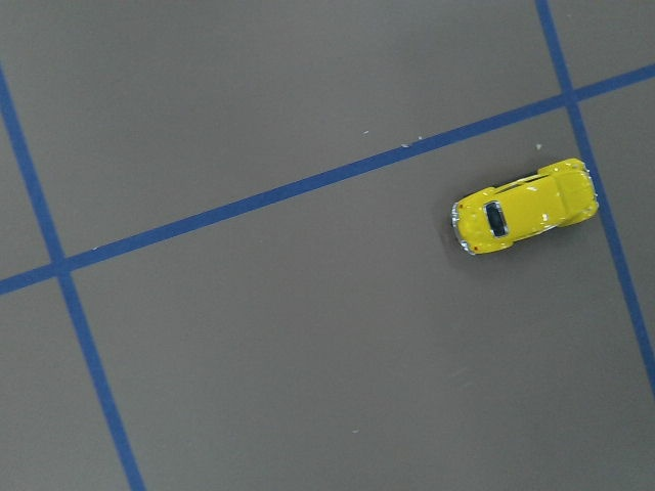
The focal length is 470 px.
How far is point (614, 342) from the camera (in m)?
0.384
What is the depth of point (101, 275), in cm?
34.5
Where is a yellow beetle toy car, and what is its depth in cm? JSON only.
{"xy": [494, 217], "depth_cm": 34.4}
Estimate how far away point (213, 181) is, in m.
0.350
